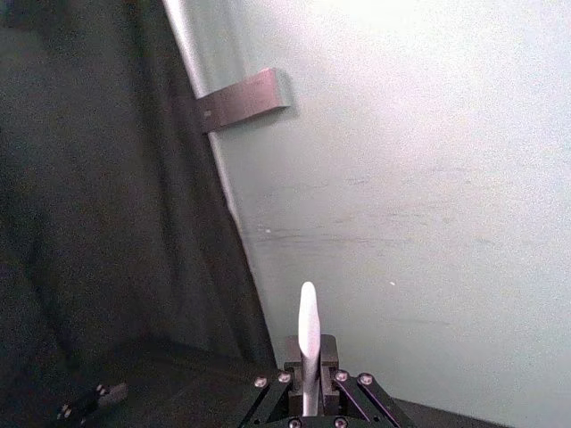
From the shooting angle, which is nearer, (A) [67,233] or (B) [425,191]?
(B) [425,191]

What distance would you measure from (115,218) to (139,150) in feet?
0.591

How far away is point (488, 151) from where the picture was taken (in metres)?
0.613

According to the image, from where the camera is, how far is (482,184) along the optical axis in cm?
63.5

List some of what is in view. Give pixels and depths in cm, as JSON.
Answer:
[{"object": "dark curtain", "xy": [90, 179], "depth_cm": 82.1}]

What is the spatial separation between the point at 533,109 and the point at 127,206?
2.842 feet

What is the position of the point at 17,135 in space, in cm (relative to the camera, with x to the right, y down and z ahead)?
(-56.1, -16.5, 73.0)

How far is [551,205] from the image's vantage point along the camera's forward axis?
0.585m

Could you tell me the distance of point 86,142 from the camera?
2.667 feet

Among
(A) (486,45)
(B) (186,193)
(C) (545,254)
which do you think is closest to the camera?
(A) (486,45)

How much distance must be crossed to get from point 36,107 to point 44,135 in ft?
0.195

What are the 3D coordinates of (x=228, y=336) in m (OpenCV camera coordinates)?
(-0.163, 0.356, 1.023)

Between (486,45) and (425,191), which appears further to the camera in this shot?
(425,191)

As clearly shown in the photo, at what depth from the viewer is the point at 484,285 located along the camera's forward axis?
0.681m

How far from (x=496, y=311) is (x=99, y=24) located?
1.078m

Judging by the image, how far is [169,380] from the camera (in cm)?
68.4

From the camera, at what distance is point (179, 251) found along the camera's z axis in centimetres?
95.0

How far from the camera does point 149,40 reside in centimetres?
88.1
